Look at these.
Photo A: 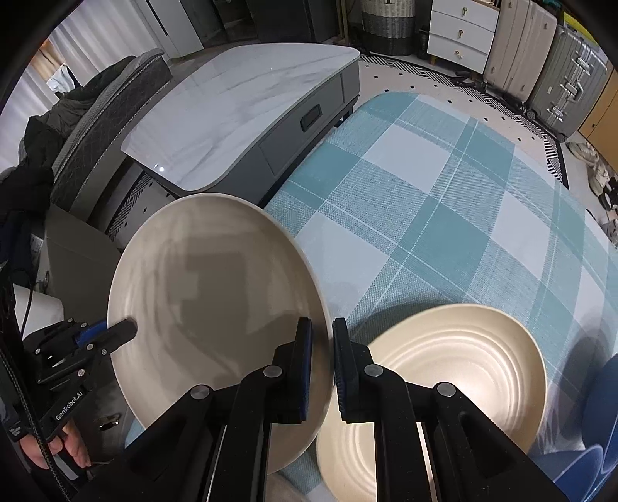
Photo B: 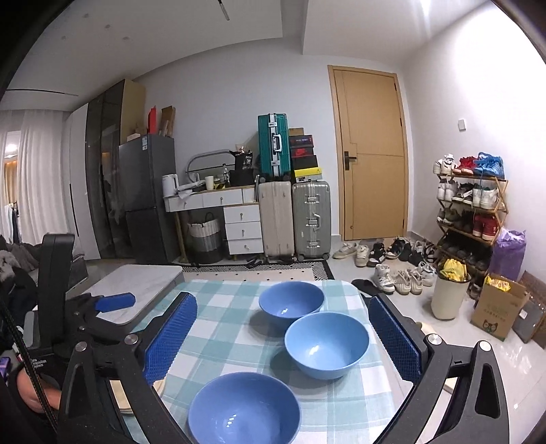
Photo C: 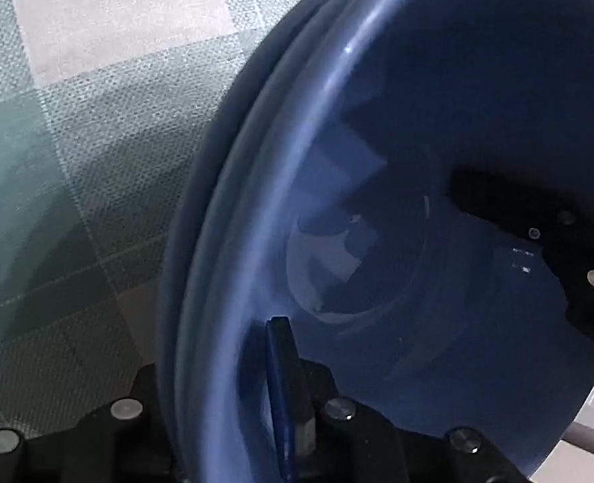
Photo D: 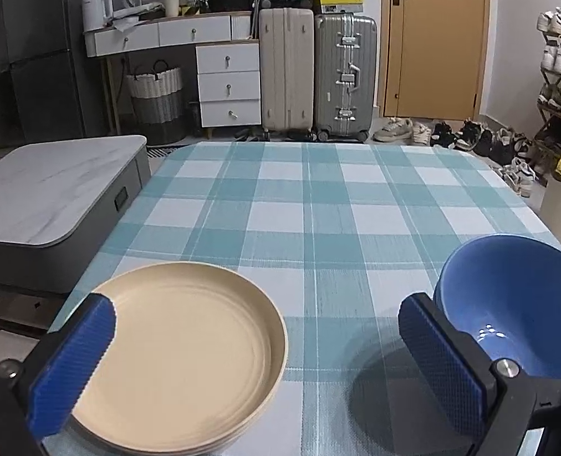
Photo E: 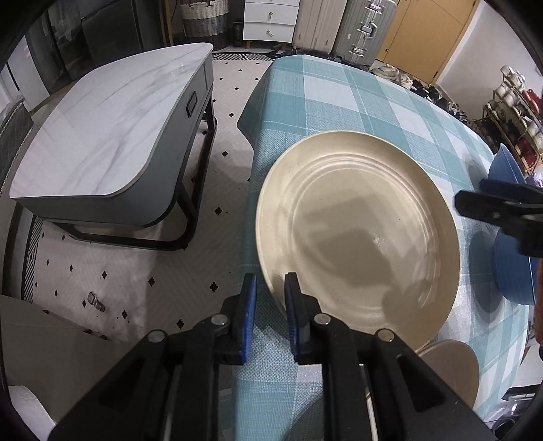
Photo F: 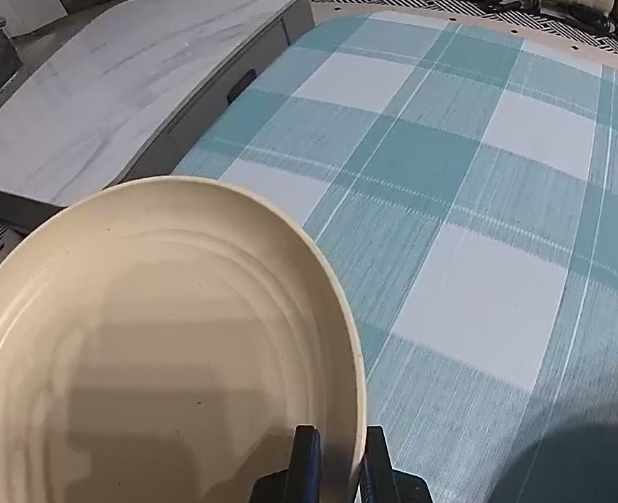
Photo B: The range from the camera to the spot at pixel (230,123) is 210.8 cm.
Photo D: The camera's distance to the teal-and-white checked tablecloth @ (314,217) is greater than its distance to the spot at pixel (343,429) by 24.6 cm.
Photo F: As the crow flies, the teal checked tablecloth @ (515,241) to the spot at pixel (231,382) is 17.0 cm.
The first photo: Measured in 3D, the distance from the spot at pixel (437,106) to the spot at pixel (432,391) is 32.4 cm.
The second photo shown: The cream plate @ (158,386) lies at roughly 29.8 cm from the camera.
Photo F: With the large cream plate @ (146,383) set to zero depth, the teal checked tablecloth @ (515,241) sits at 7.0 cm.
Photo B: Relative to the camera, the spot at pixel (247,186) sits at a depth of 187.2 cm.
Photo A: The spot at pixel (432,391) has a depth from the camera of 6.9 cm.
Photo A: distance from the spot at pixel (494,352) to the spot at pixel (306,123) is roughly 52.5 cm
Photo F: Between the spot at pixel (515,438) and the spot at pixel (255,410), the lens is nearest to the spot at pixel (255,410).
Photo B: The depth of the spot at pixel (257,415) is 26.1 cm.
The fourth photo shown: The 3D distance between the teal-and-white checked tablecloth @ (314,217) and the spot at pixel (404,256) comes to 14.0 cm.
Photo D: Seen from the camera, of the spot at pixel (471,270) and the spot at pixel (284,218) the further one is the spot at pixel (284,218).
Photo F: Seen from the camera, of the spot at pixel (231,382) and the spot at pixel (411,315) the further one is the spot at pixel (411,315).
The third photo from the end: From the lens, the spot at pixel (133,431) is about 20.9 cm away.
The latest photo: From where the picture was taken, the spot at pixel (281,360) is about 14.4 cm away.
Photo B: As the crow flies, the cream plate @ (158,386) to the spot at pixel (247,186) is 175.8 cm.
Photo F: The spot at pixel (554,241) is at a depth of 21.9 cm.
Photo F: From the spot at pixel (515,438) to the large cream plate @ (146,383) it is 16.0 cm.
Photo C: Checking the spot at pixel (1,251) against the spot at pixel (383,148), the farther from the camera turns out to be the spot at pixel (383,148).
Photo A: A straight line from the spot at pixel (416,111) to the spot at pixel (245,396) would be 32.1 cm long.
